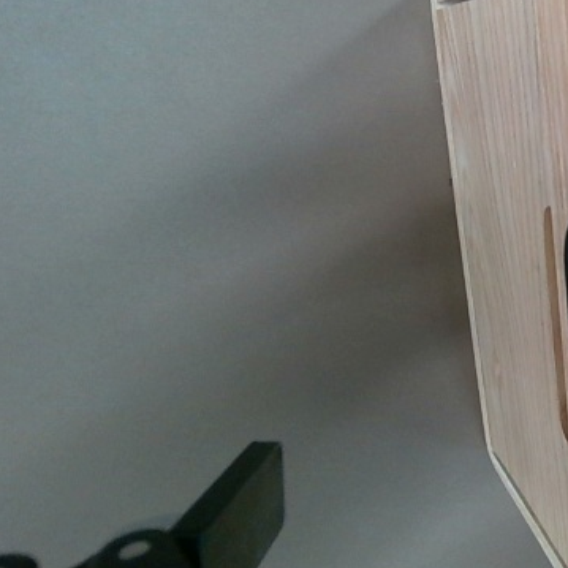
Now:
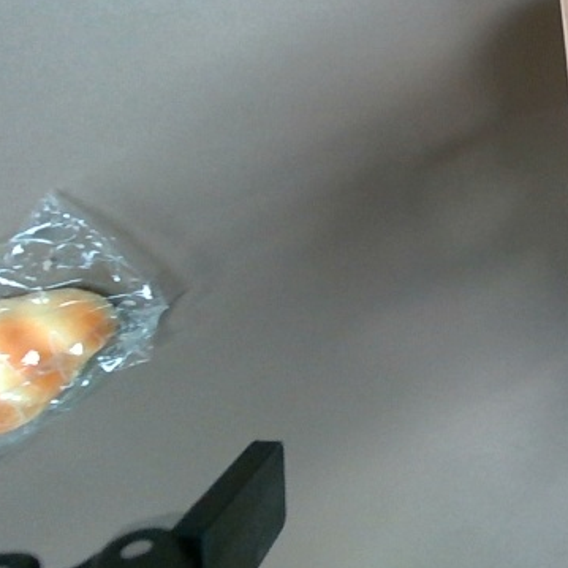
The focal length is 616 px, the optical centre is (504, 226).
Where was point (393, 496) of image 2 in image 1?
out of view
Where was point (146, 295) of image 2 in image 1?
out of view
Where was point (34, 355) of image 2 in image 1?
out of view
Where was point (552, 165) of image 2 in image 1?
[272, 288]
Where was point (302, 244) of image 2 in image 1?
out of view
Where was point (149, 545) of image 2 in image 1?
on the gripper
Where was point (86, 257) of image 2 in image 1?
out of view
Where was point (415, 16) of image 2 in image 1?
[94, 144]
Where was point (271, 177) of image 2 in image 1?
out of view
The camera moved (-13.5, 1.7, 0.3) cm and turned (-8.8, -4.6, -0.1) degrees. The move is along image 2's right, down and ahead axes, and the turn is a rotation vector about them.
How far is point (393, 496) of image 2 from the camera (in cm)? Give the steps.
Same point in image 1: out of view, so can't triangulate
Estimated depth ≈ 42.0 cm
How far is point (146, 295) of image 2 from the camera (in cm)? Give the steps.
Same point in image 1: out of view, so can't triangulate
Estimated depth ≈ 31.1 cm
